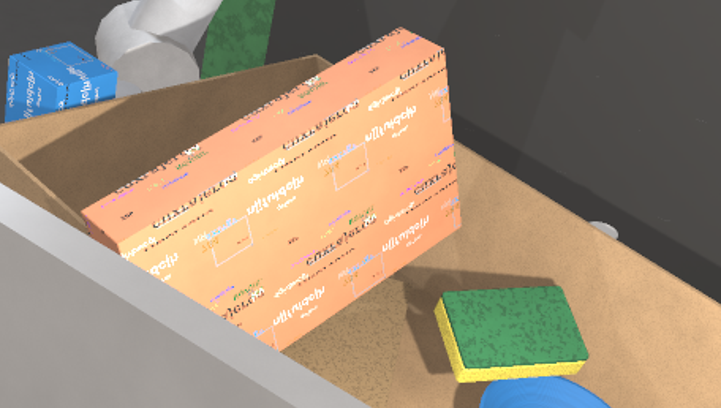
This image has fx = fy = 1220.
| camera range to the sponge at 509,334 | 1023 millimeters |
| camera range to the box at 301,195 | 980 millimeters |
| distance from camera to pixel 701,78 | 1408 millimeters |
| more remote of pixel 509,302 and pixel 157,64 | pixel 157,64 |
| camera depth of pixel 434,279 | 1237 millimeters |
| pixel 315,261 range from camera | 1027 millimeters |
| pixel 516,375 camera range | 1024 millimeters |
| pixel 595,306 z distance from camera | 1103 millimeters |
